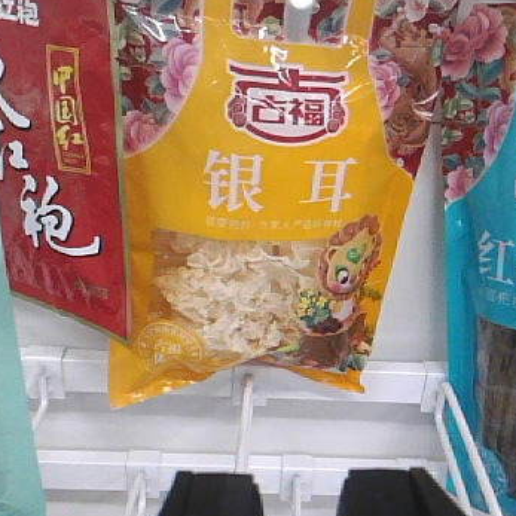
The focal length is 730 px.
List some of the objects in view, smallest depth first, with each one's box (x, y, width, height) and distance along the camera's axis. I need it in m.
- white metal display hook: [233, 373, 21, 100]; 0.522 m
- white metal display hook: [31, 370, 18, 61]; 0.529 m

